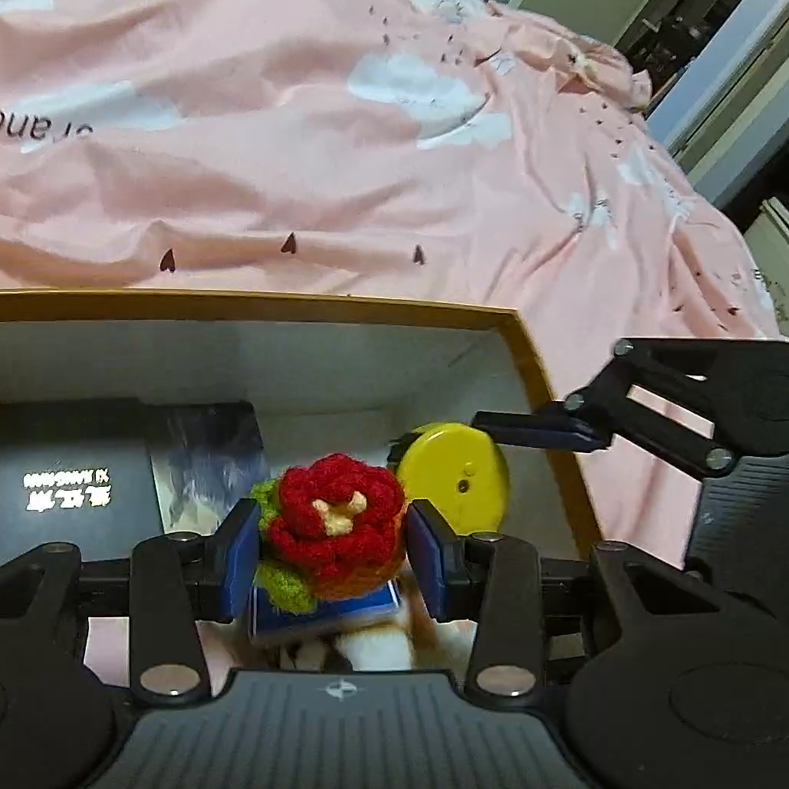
Leaving out the nearer of the round yellow tape measure and the red crocheted flower at (343, 534) to the camera, is the round yellow tape measure the one left?
Options: yes | no
yes
If the arm drove the camera straight at either of the round yellow tape measure or the red crocheted flower at (343, 534) at the same speed, which would leave more time to stop before impact?
Options: the red crocheted flower | the round yellow tape measure
the round yellow tape measure
